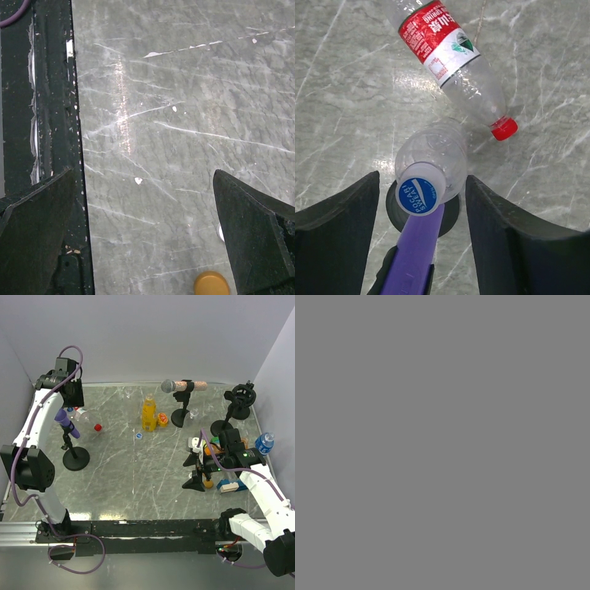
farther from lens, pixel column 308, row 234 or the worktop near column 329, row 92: The worktop near column 329, row 92.
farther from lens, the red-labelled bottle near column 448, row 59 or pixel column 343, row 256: The red-labelled bottle near column 448, row 59.
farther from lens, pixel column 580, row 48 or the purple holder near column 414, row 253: Pixel column 580, row 48.
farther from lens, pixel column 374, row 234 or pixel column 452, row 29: Pixel column 374, row 234.
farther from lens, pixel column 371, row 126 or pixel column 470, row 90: Pixel column 371, row 126.
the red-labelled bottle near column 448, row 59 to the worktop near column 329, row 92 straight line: 20 cm.
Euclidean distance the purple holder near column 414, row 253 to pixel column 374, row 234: 25 cm.
